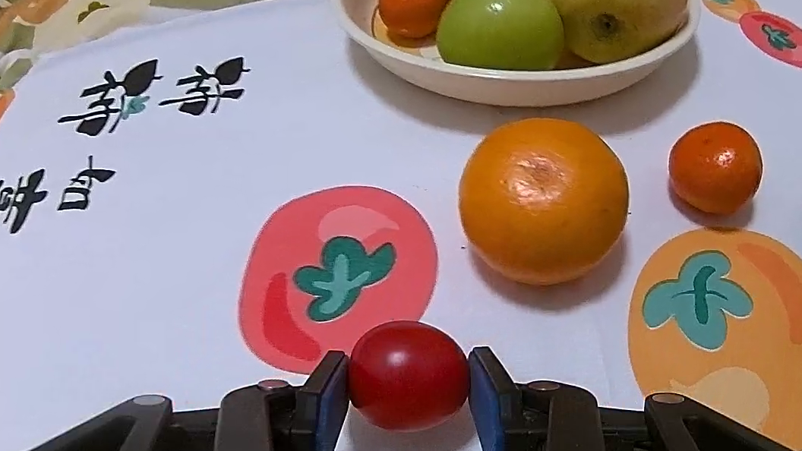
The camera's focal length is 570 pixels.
Q: Can I get the width of the big orange at pixel [544, 200]? A rough figure will do.
A: 6 cm.
Q: Is the cream bowl at pixel [579, 77] nearer to the camera than the small tomato at pixel [409, 375], or the other way round?
A: The small tomato.
Q: hey which is further back, the small mandarin at pixel [715, 166] or the white tablecloth at pixel [176, 256]
A: The white tablecloth.
Q: which is nearer, the tiny mandarin at pixel [413, 3] or the big orange at pixel [544, 200]
A: The big orange.
Q: The big orange at pixel [544, 200] to the tiny mandarin at pixel [413, 3], how far? A rough figure will do.
A: 15 cm.
